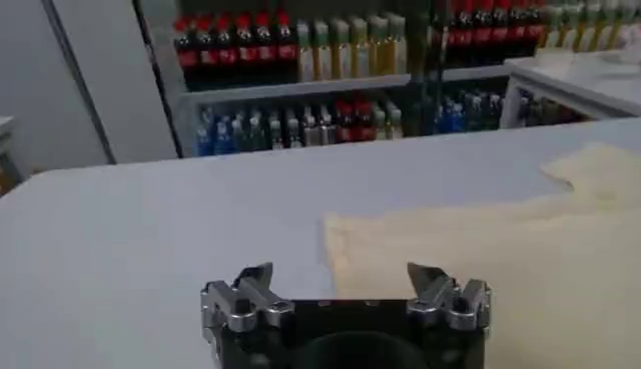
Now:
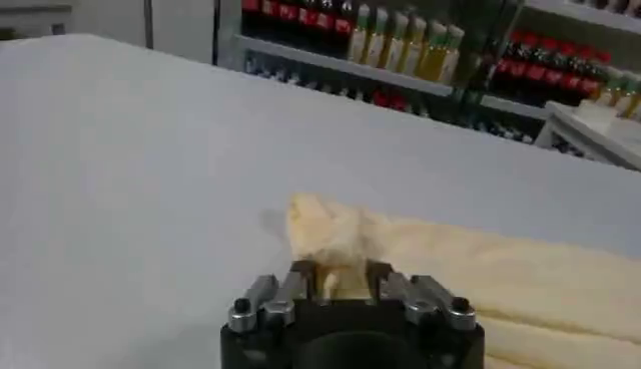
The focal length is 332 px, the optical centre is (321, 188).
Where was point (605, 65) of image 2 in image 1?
[543, 6]
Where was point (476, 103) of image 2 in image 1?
[438, 80]
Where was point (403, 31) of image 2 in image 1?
[346, 37]
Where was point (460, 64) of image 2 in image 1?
[410, 50]
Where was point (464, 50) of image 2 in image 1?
[410, 35]
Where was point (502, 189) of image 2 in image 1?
[523, 200]
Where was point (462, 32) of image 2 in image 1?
[403, 19]
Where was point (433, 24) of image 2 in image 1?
[372, 20]
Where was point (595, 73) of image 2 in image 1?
[537, 17]
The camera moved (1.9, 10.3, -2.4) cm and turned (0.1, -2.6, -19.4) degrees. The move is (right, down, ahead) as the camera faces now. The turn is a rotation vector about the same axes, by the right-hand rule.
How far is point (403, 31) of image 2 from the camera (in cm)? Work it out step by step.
In image 1: (346, 37)
Lens distortion: small
Corrected for the turn = (346, 37) rotated by (-0.1, 2.6, 19.4) degrees = (410, 56)
Shift in y = 56 - 31 = 25 px
Pixels from centre = 56 - 188 = -132 px
Depth = (focal length * move down - pixels from centre * move ahead) / shift = (332 * 10.3 - (-132) * (-2.4)) / 25 = (3419.6 - 316.8) / 25 = 3102.8 / 25 = 124.1 cm
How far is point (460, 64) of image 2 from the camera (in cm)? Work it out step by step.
In image 1: (410, 50)
Lens distortion: small
Corrected for the turn = (410, 50) rotated by (-0.1, 2.6, 19.4) degrees = (468, 89)
Shift in y = 89 - 64 = 25 px
Pixels from centre = 89 - 188 = -99 px
Depth = (focal length * move down - pixels from centre * move ahead) / shift = (332 * 10.3 - (-99) * (-2.4)) / 25 = (3419.6 - 237.6) / 25 = 3182 / 25 = 127.3 cm
